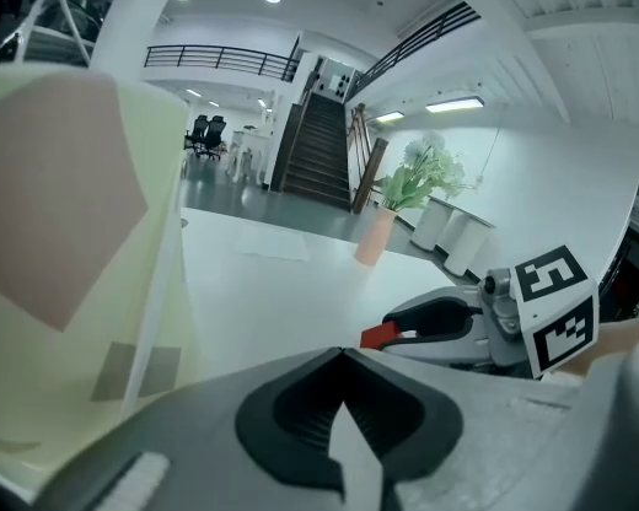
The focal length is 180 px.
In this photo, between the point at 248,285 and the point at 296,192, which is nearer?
the point at 248,285

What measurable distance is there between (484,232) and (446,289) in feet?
7.561

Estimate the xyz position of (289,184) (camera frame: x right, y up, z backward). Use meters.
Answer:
(-0.485, 1.111, -2.816)

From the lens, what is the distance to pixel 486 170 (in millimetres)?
1839

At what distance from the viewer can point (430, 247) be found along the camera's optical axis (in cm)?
247.3

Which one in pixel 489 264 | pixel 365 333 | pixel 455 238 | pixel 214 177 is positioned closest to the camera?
pixel 365 333

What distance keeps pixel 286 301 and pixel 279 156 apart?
267.6 centimetres

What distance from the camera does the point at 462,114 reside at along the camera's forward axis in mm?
2130

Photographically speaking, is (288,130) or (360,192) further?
(360,192)

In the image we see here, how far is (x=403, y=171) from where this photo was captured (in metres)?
0.320

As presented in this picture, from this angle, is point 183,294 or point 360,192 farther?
point 360,192

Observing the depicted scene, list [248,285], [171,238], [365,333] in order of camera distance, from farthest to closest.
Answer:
[248,285] → [365,333] → [171,238]

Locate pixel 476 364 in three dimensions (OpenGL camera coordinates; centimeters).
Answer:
(12.4, -8.9, -10.5)

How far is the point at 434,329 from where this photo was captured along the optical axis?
0.182 meters

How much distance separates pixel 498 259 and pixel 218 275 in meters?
2.683

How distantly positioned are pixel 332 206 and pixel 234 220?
105.46 inches

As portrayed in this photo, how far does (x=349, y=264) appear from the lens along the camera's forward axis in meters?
0.374

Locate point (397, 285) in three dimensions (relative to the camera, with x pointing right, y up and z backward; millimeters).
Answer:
(160, -62, -357)

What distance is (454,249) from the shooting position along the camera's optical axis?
1973mm

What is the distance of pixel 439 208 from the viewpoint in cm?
220.5

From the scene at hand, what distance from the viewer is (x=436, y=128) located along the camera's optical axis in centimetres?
267.2

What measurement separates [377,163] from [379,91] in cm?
184.9

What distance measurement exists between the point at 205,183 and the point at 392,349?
294.2 cm
